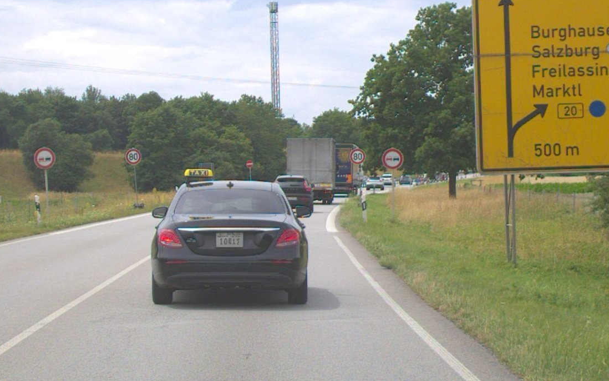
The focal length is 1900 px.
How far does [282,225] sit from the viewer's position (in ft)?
68.4

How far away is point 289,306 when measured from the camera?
890 inches

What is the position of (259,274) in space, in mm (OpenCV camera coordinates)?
(-494, 903, 20741)

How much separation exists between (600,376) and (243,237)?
7.83 m

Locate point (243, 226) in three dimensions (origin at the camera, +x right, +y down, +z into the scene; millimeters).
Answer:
(-670, 388, 20874)

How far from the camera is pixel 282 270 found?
20764 mm

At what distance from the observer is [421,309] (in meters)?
22.0

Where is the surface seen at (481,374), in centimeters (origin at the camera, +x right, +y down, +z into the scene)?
(138, 142, 1481)

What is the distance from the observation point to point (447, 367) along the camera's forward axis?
15354mm

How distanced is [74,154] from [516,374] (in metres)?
52.9

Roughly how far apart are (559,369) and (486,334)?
178 inches

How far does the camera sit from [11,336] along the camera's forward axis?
1814cm

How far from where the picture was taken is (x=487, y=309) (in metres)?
20.5

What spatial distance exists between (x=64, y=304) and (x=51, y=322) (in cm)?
297

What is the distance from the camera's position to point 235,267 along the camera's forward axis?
20651mm

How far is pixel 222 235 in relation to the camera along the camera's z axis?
20748mm
